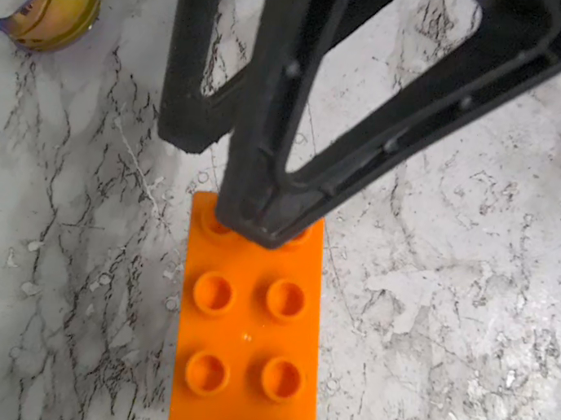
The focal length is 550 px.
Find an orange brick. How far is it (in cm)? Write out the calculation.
Location: (245, 376)
Opposite edges: (179, 321), (318, 333)
Size in pixels = sqrt((318 - 179)**2 + (333 - 321)**2) = 140 px
Physical size ~ 2.8 cm
Distance from the camera = focal length * physical size / size in pixels = 550 * 2.8 / 140 = 11.0 cm
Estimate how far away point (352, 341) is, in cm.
24.1
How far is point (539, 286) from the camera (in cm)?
25.2
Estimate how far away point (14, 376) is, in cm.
22.9
